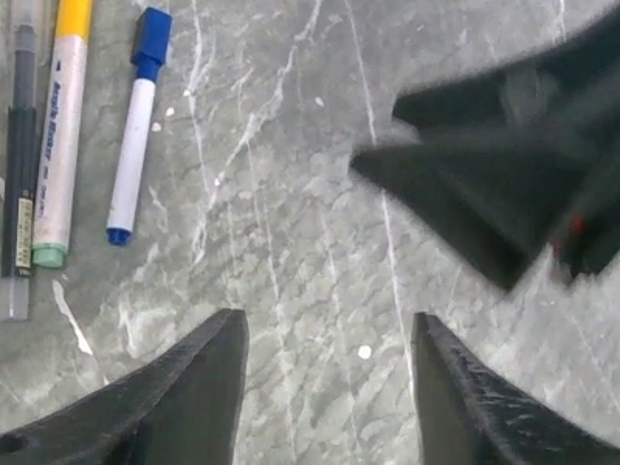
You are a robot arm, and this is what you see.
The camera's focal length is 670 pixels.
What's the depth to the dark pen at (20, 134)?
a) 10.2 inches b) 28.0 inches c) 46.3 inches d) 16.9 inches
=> a
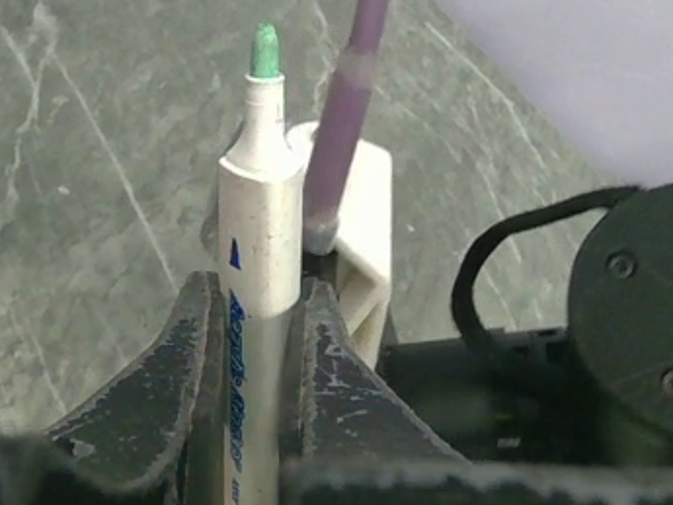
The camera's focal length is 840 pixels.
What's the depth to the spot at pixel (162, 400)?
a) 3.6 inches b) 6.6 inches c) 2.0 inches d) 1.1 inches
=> a
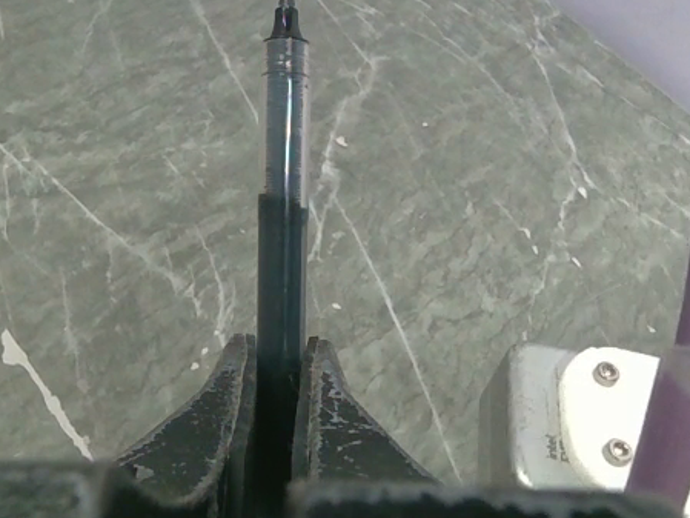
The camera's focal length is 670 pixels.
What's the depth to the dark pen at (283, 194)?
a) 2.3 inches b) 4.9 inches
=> b
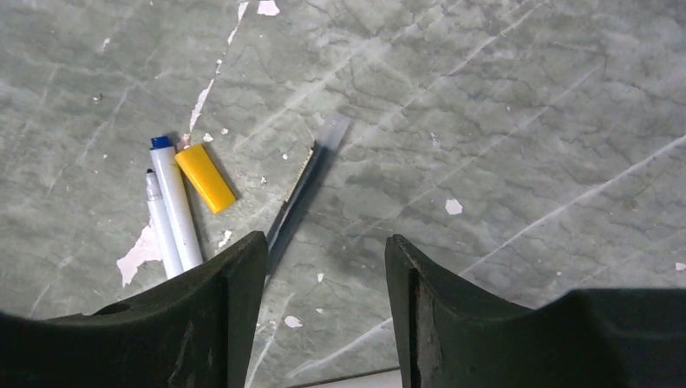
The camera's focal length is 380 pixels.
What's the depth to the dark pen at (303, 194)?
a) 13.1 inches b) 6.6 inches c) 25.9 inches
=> b
